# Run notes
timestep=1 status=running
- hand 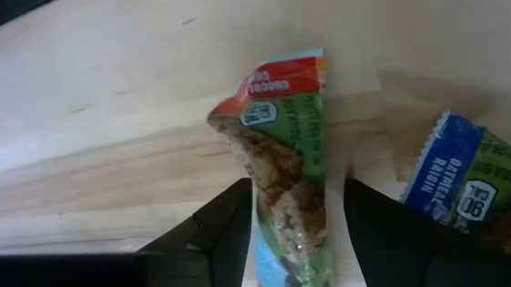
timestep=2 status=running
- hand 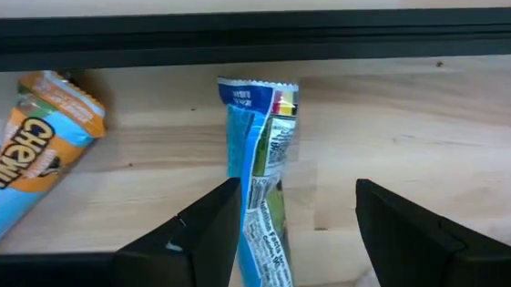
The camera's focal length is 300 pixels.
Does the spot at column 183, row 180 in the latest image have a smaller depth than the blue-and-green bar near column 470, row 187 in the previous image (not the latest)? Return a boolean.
false

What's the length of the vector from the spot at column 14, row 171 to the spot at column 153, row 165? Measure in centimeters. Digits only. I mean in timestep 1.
10.4

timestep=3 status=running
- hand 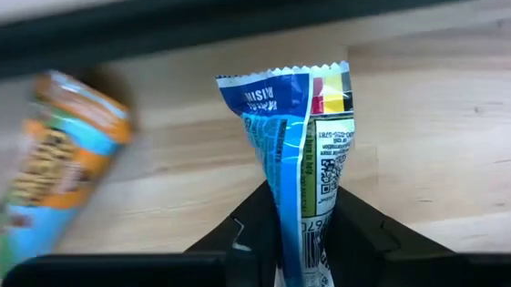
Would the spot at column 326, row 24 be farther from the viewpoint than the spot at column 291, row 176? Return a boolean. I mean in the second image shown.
false

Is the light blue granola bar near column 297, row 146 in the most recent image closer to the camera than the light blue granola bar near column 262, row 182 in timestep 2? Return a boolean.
true

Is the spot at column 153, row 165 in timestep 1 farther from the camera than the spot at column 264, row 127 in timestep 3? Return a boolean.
true

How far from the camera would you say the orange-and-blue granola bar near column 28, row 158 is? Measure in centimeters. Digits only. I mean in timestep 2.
14.5

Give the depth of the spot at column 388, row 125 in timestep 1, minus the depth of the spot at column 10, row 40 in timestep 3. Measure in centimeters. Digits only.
-2.8

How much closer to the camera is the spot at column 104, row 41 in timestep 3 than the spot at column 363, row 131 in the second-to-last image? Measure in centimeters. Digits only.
4.3

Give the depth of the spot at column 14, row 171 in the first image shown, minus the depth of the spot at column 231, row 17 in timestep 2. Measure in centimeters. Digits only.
4.6

